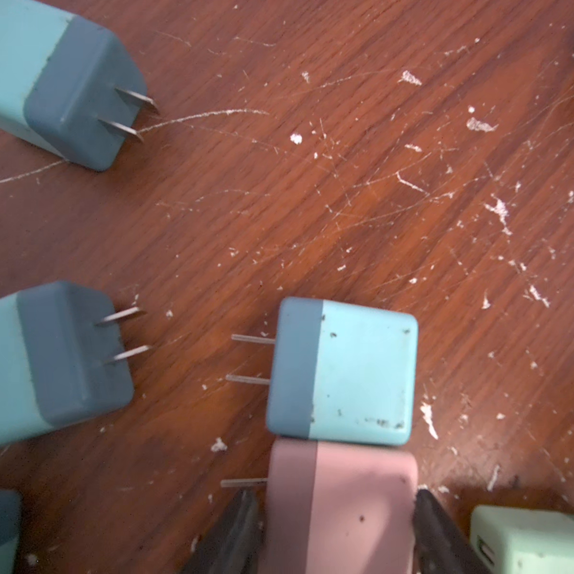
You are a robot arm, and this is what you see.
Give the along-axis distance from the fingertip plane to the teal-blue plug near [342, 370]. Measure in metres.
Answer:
0.017
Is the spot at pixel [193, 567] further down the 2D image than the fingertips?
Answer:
yes
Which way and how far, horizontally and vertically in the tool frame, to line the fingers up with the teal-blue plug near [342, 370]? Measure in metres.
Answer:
right 0.004, up 0.029
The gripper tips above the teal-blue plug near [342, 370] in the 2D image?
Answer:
no
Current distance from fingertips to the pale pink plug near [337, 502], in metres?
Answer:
0.011
